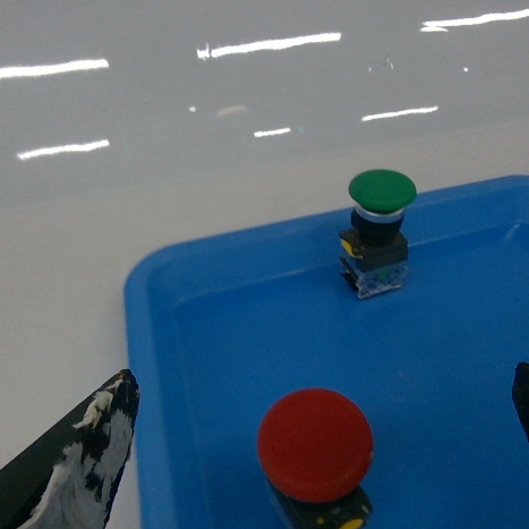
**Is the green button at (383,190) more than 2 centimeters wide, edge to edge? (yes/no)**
yes

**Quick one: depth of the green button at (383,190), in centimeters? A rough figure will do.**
25

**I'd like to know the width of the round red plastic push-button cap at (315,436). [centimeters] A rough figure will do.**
4

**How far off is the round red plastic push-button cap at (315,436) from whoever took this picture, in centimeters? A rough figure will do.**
15

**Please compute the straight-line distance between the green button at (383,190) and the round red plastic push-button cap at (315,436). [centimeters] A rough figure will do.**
15

